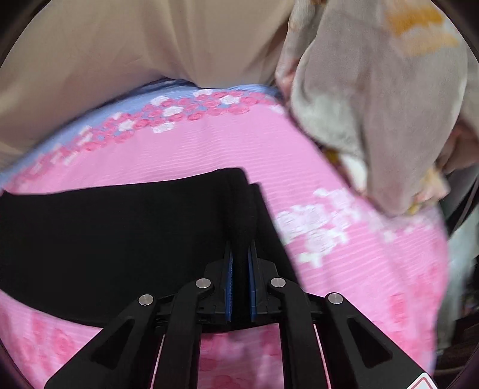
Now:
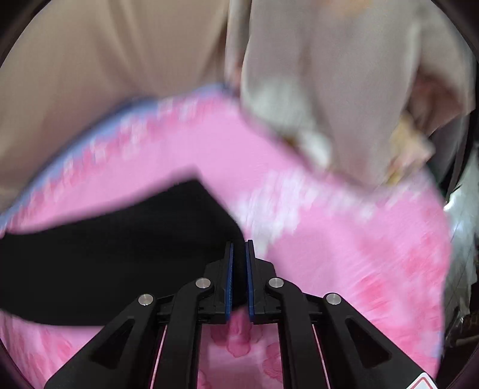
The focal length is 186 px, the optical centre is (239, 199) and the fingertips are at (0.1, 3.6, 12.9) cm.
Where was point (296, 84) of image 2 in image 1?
[347, 105]
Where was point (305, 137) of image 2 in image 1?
[345, 159]
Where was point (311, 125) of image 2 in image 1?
[353, 148]
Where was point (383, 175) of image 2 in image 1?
[407, 205]
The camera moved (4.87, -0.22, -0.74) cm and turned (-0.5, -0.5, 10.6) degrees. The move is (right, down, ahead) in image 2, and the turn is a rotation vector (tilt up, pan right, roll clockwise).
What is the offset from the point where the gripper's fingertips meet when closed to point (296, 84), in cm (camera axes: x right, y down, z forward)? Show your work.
In image 1: (347, 105)
Lens distortion: too large to triangulate
Depth ≈ 20.9 cm
Right of the camera ≈ 7.8 cm
Down from the camera ≈ -15.7 cm
Offset = (right, down, depth) - fingertips = (7.8, -15.7, 20.9) - (0.1, 3.6, 12.9) = (7.7, -19.3, 8.0) cm
Between the fingers? no
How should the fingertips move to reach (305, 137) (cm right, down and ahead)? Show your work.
In image 1: (345, 159)
Lens distortion: too large to triangulate
Depth ≈ 23.1 cm
Right of the camera ≈ 9.0 cm
Down from the camera ≈ -8.5 cm
Offset = (right, down, depth) - fingertips = (9.0, -8.5, 23.1) - (0.1, 3.6, 12.9) = (8.9, -12.1, 10.2) cm
Between the fingers? no
